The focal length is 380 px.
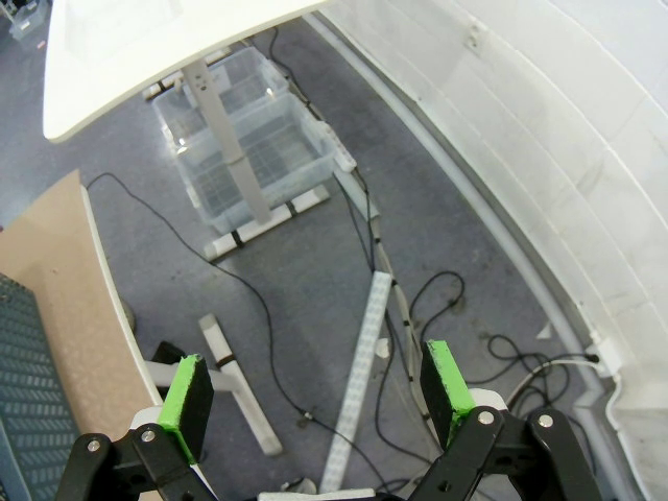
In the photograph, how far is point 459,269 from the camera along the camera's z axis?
1272 mm

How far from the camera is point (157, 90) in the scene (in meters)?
1.631

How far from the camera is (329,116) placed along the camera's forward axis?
59.92 inches

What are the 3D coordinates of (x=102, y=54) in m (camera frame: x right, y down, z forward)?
(-0.436, -0.389, 0.552)

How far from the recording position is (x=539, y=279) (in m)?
1.220

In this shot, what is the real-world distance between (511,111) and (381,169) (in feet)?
1.870

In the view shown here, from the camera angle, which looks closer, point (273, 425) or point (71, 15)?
point (71, 15)

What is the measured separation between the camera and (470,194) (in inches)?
53.01

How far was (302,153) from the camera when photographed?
1.467m

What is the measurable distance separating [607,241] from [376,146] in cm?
93.1

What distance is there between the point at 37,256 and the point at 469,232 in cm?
127.8

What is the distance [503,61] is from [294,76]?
1.033 m

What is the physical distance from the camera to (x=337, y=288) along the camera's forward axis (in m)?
1.283

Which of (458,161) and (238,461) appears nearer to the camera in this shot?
(238,461)

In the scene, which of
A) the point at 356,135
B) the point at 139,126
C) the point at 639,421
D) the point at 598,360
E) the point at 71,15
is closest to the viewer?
the point at 71,15

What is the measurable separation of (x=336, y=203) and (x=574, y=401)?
1135 mm

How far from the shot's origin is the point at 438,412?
0.109 meters

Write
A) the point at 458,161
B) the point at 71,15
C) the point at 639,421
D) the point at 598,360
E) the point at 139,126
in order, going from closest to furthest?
the point at 71,15, the point at 639,421, the point at 598,360, the point at 458,161, the point at 139,126

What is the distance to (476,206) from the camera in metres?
1.335

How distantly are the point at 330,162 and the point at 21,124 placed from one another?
207.3 cm

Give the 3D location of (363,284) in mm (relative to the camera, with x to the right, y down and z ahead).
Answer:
(104, 83, 1280)

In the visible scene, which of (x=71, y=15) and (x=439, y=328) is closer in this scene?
(x=71, y=15)

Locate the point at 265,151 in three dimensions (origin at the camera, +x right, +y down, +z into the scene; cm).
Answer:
(-27.1, -43.5, 147.9)
